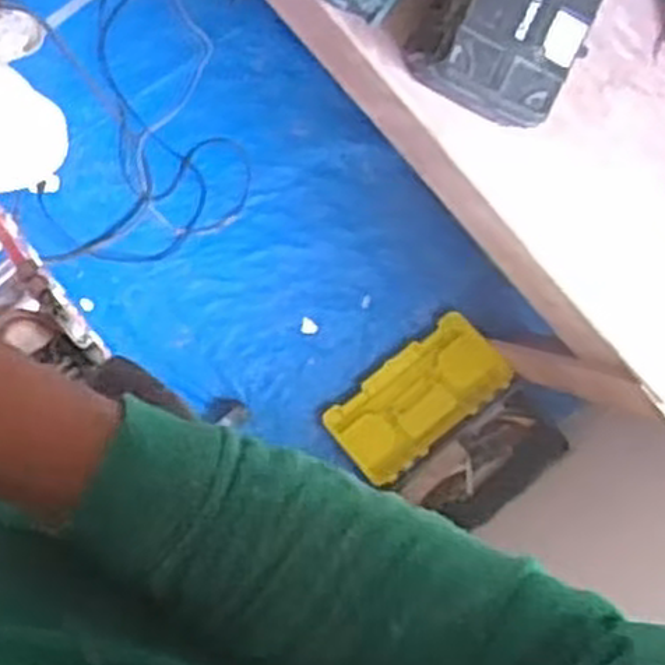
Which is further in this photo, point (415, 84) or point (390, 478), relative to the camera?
point (390, 478)

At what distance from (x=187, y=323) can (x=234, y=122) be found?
43.4 centimetres

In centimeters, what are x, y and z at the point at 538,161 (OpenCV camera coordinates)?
(32.2, -27.3, 171.4)

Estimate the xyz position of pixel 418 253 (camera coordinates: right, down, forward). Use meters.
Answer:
(0.180, -0.171, 2.296)

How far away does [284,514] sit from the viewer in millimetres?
349

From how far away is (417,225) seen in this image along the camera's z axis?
228.6 centimetres

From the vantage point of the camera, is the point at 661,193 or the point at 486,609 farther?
the point at 661,193

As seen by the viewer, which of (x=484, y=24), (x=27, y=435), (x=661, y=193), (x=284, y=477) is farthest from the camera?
(x=661, y=193)

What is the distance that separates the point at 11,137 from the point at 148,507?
1.366 metres

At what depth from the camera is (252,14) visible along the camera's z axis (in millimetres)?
2123

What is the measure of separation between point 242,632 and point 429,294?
1992 millimetres

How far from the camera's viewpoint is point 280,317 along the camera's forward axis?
7.460ft

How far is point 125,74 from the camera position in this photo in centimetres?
213.6

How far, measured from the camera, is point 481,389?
229.9 cm

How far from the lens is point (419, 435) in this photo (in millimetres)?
2294

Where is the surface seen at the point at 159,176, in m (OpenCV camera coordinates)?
(-0.363, -0.328, 2.186)

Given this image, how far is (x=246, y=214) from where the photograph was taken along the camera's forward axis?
2.217 meters

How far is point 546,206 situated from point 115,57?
0.949 meters

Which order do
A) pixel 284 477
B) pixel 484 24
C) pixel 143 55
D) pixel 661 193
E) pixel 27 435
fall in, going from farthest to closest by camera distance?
pixel 143 55, pixel 661 193, pixel 484 24, pixel 284 477, pixel 27 435

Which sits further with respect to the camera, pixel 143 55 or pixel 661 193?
pixel 143 55

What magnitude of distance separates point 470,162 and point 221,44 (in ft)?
2.252

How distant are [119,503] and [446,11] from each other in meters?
1.347

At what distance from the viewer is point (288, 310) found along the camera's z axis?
89.69 inches
